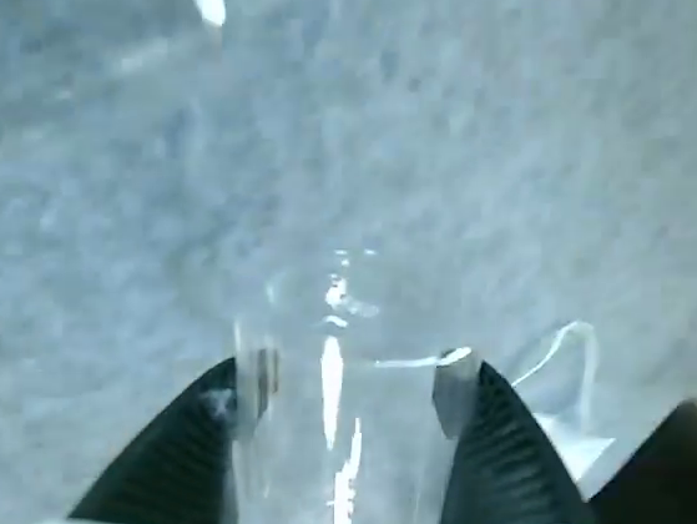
The range offset of the spot at pixel x=518, y=271 beyond the spot at pixel x=190, y=414 is 165 millimeters.
From the viewpoint of this photo, the spot at pixel x=600, y=267 is 299 millimeters away.
With the spot at pixel x=344, y=146 set to zero depth, the spot at pixel x=495, y=137 sits at 34 millimeters.
In the depth comparison of the spot at pixel x=170, y=70 and the spot at pixel x=465, y=194, the closer one is the spot at pixel x=170, y=70.
The distance separating the spot at pixel x=495, y=137 and the spot at pixel x=190, y=414 is roughly 168 millimeters.
